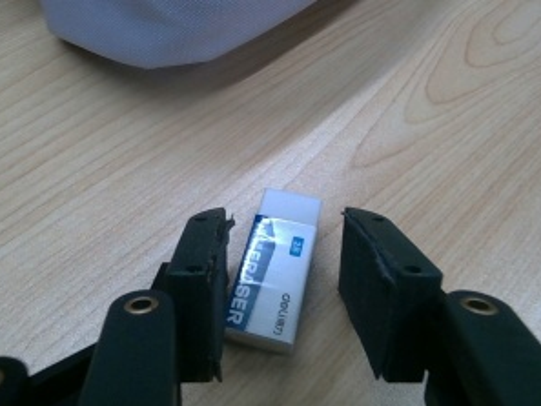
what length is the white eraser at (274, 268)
Approx. 1.8 inches
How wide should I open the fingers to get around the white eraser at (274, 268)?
Approx. 0.7 inches
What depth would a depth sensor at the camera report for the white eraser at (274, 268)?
Approx. 4.1 inches
